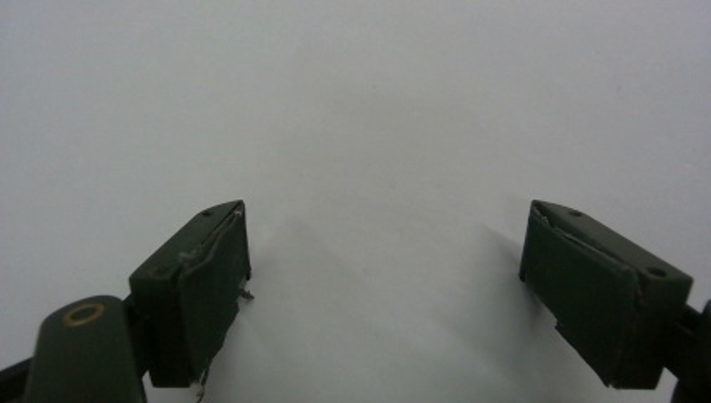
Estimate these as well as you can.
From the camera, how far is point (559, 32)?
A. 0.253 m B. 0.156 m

B

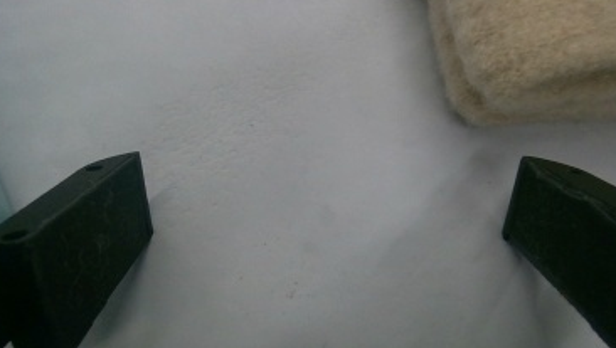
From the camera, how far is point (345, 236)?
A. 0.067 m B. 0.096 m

B

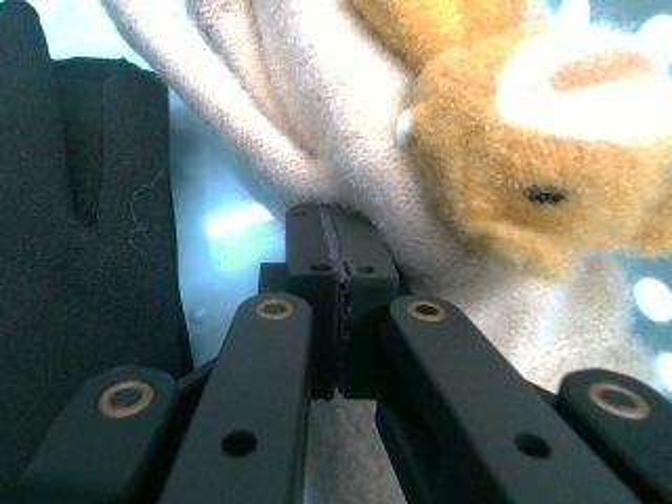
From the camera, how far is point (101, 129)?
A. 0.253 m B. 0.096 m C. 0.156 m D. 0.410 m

B

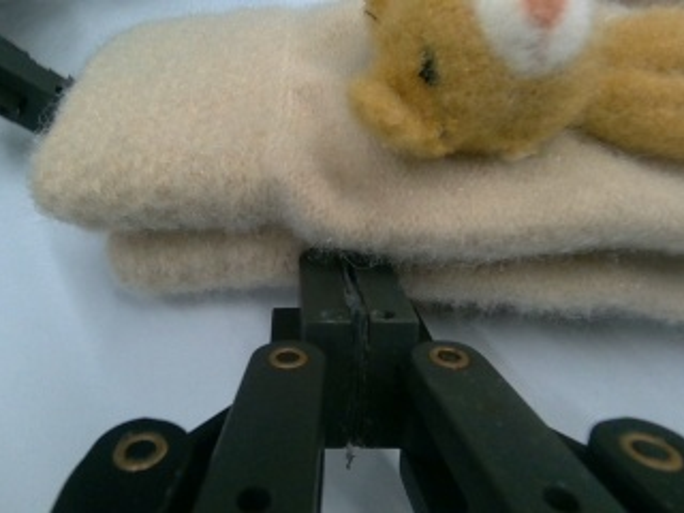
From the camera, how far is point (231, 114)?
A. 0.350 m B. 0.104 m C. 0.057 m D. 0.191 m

B

